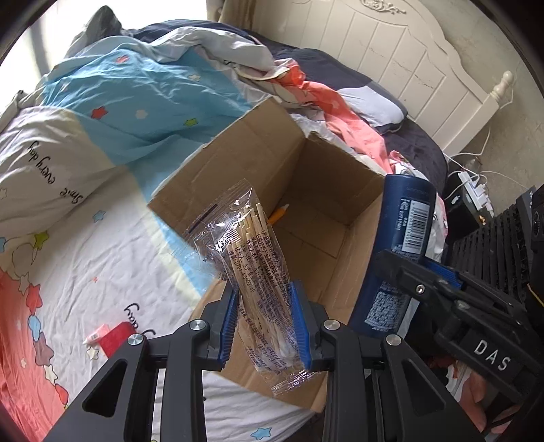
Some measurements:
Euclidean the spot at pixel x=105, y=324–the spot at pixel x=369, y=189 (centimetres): 52
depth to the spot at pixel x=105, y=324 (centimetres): 27
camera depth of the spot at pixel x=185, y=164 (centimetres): 18
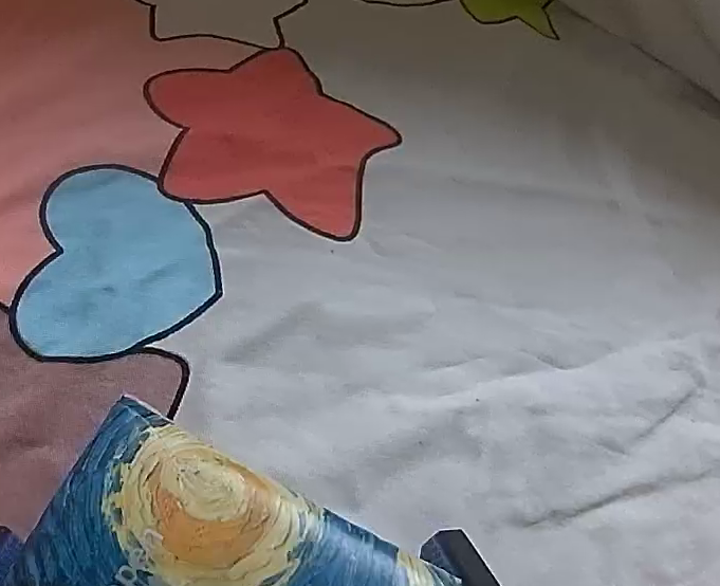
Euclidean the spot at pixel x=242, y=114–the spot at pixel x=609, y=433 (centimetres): 16
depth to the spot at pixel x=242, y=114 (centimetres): 21
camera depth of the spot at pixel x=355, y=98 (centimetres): 23
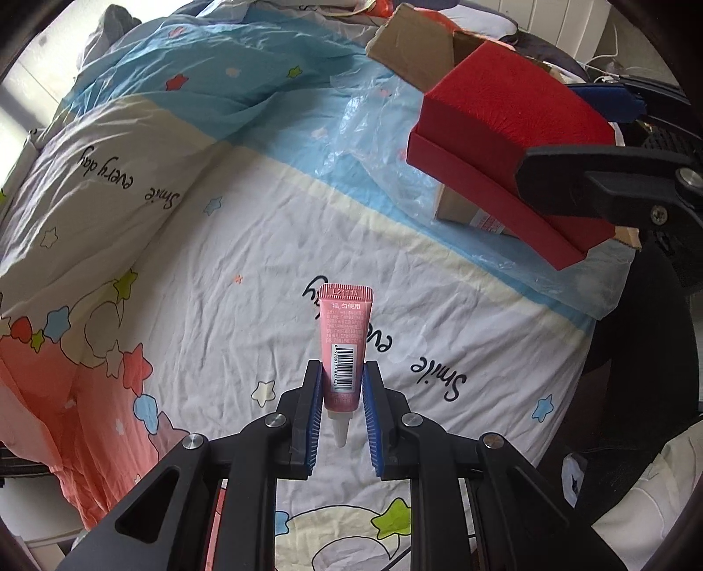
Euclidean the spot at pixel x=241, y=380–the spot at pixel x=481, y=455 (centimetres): 29
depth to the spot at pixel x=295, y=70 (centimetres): 37
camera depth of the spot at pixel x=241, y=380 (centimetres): 30
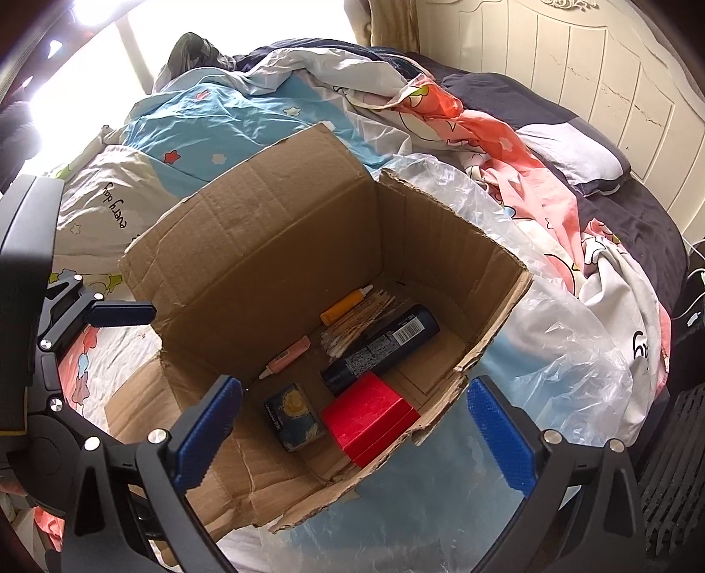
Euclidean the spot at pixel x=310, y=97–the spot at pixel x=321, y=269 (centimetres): 41
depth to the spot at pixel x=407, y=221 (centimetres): 25
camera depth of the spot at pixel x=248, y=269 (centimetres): 20
